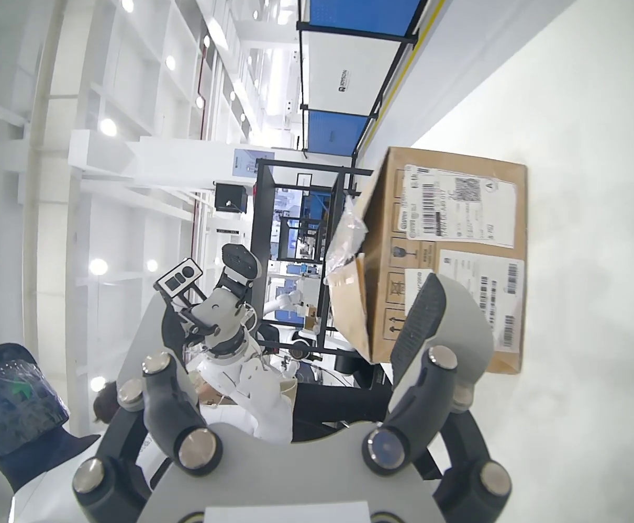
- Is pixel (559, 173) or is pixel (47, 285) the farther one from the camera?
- Pixel (47, 285)
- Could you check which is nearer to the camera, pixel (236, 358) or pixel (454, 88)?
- Pixel (236, 358)
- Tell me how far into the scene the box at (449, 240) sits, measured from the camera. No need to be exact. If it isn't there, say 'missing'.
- 28 centimetres
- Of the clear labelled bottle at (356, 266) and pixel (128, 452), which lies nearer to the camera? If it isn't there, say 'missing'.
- missing
